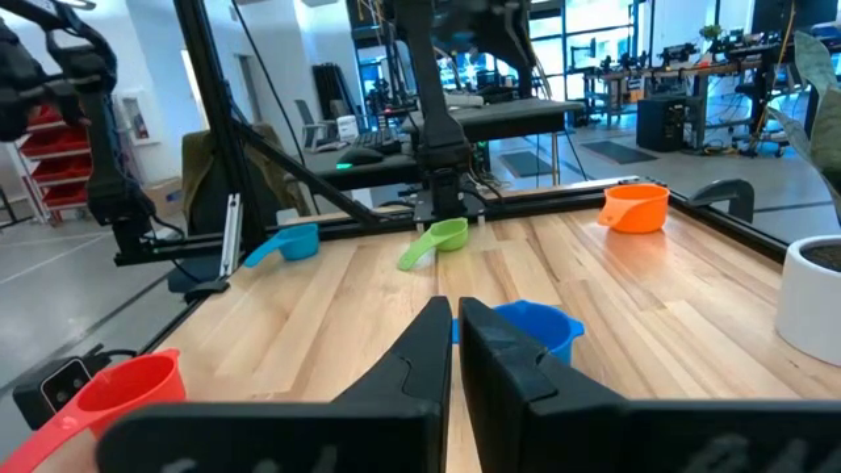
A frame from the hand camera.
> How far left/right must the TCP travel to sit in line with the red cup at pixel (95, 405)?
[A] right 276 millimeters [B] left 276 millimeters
B
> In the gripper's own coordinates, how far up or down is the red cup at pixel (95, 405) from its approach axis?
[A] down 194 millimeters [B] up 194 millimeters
A
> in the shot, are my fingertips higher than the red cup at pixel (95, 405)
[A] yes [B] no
A
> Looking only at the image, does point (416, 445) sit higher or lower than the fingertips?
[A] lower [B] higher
A
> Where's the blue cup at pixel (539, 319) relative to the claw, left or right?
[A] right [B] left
A
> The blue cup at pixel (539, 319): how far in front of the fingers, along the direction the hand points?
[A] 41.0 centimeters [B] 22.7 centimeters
B
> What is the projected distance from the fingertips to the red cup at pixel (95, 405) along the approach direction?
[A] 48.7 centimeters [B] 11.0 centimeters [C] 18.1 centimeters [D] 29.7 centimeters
C
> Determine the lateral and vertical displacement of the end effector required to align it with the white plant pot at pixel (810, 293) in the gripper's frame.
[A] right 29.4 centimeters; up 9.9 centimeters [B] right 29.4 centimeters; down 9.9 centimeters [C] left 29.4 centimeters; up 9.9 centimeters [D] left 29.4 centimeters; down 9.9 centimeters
B
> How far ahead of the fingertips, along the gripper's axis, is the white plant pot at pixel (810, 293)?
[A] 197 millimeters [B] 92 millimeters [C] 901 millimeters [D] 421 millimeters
A
